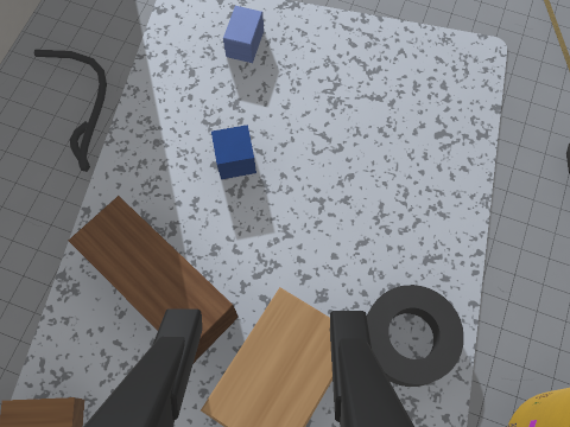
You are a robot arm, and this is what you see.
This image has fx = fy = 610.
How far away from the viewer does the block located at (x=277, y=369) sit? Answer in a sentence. From the viewpoint of this photo, the block located at (x=277, y=369) is 14.1in away.
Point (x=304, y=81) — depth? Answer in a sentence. From where the picture was taken, point (x=304, y=81) is about 18.2in away.
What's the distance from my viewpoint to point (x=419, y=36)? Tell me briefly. The estimated depth of point (x=419, y=36) from the camera is 18.7in.
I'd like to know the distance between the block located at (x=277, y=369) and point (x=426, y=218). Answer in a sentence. The segment joining the block located at (x=277, y=369) and point (x=426, y=218) has a length of 5.9in.
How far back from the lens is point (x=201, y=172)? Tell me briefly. Judging by eye, point (x=201, y=172) is 17.2in from the camera.
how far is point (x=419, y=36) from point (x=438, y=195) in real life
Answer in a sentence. The actual distance between point (x=438, y=195) and point (x=419, y=36) is close to 5.3in.
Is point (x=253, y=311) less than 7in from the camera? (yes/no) No.
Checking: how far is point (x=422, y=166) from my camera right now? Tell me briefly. Point (x=422, y=166) lies at roughly 17.2in from the camera.
